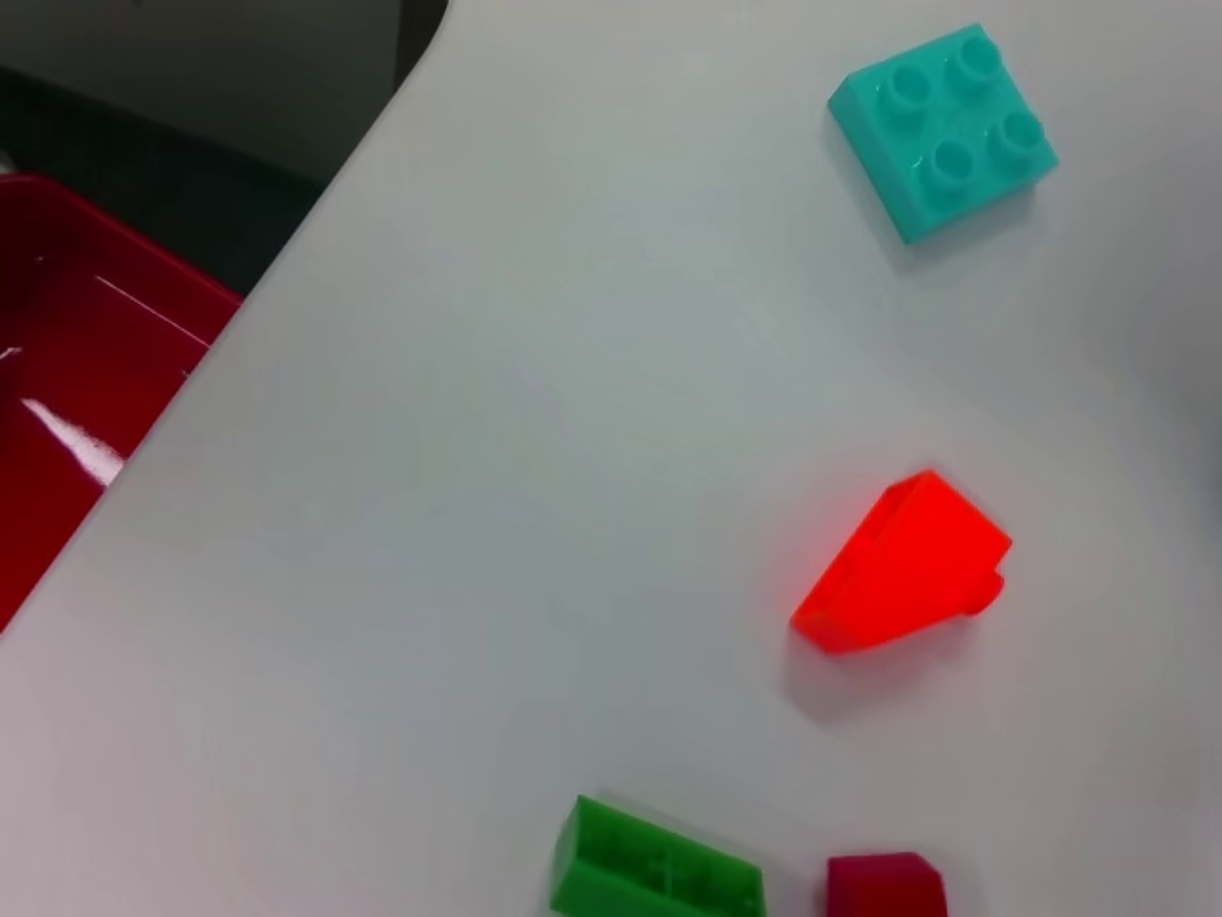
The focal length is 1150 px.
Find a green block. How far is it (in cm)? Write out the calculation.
Position in the image: (621, 868)
Edges: (556, 856), (732, 856)
Size in pixels = 732 − 556 = 176 px
Physical size ≈ 2.7 cm
Depth = focal length × physical size / size in pixels = 1150 × 2.7 / 176 = 17.6 cm
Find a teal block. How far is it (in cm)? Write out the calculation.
Position in the image: (936, 119)
Edges: (904, 54), (981, 208)
Size in pixels = √((981 − 904)² + (208 − 54)²) = 172 px
Physical size ≈ 3.1 cm
Depth = focal length × physical size / size in pixels = 1150 × 3.1 / 172 = 20.7 cm
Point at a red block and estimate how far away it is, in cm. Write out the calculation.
Position in the image: (913, 568)
Edges: (863, 648), (970, 503)
Size in pixels = √((970 − 863)² + (648 − 503)²) = 180 px
Physical size ≈ 3.0 cm
Depth = focal length × physical size / size in pixels = 1150 × 3.0 / 180 = 19.2 cm
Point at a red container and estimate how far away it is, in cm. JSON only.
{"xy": [107, 323], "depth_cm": 67.1}
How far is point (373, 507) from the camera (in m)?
0.185
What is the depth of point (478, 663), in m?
0.183
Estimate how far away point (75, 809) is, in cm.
16.6
